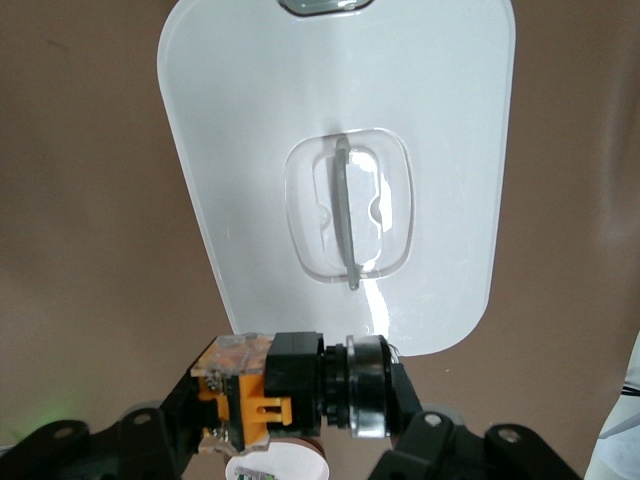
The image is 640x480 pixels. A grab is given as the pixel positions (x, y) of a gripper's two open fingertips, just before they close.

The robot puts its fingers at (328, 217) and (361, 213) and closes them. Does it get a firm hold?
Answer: Yes

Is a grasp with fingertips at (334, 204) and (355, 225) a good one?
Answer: No

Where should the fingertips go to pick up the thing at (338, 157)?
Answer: [[327, 223], [364, 218]]

